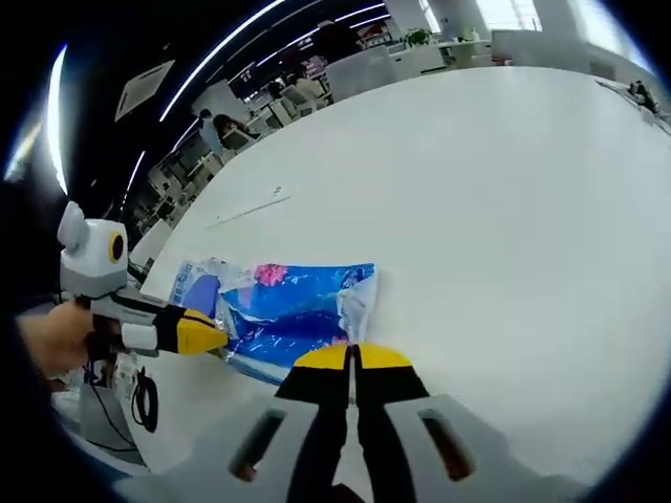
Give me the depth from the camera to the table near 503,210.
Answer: 0.152 meters
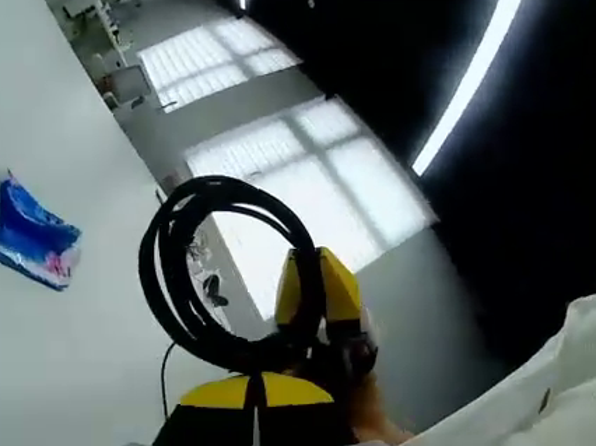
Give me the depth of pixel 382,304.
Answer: 2.197 meters
